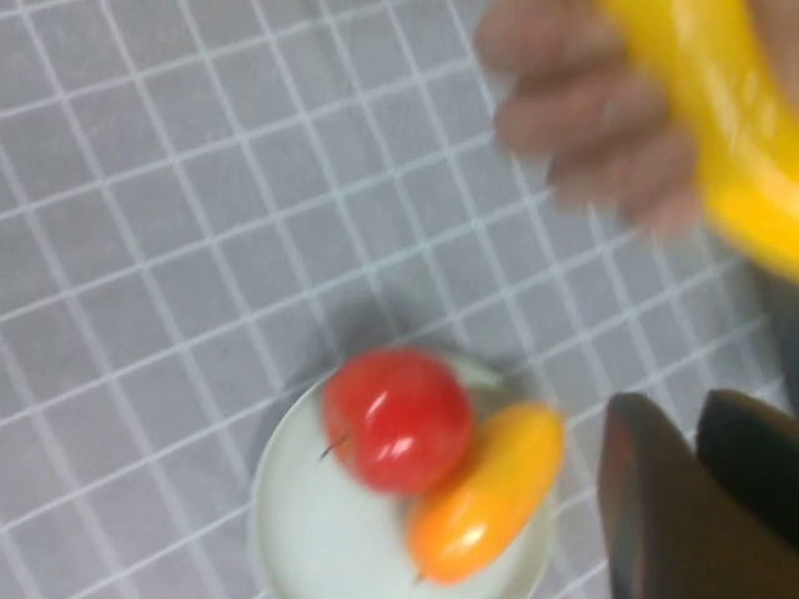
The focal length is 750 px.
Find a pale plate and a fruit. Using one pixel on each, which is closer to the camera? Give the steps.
Pale plate: pixel (326, 537), depth ≈ 43.8 cm
Fruit: pixel (395, 406), depth ≈ 39.0 cm
Depths: 39.0 < 43.8
Closer to the camera: fruit
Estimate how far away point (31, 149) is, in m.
0.407
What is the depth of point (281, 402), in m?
0.441
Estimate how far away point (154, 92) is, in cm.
43.2
